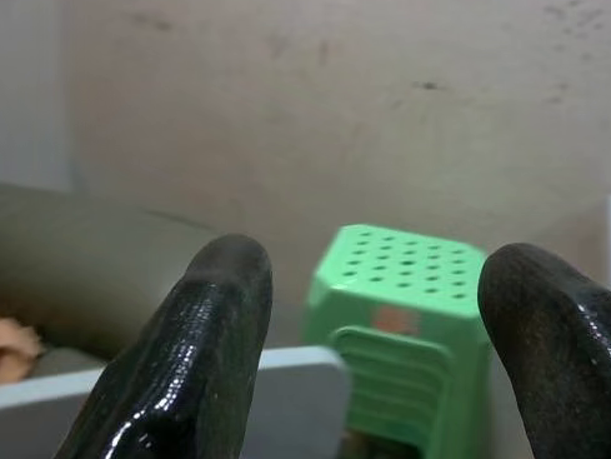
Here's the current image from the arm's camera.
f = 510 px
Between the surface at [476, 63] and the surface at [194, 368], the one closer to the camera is the surface at [194, 368].
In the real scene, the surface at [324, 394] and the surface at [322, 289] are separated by 242 mm, point to point.
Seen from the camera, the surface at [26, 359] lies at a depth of 769 mm.
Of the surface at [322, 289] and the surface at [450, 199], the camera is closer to the surface at [322, 289].
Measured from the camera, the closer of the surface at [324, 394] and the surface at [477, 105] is the surface at [324, 394].
